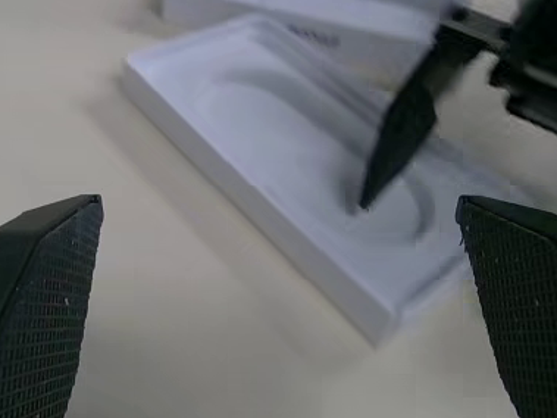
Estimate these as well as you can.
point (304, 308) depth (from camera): 209 millimeters.
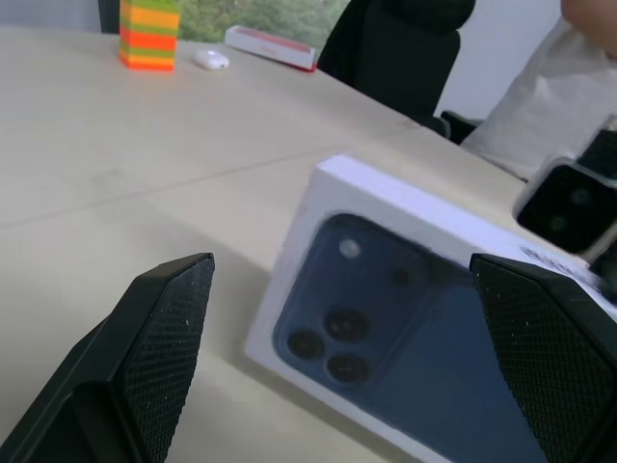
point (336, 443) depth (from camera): 170 millimeters.
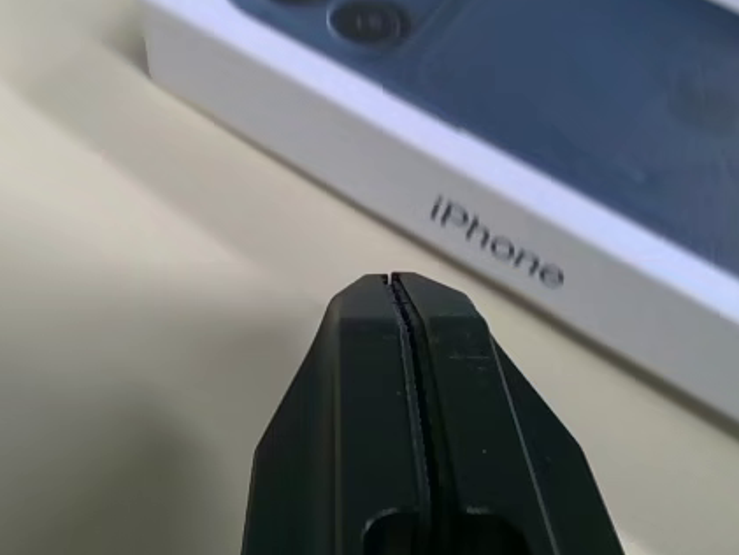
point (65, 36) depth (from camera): 146 millimeters.
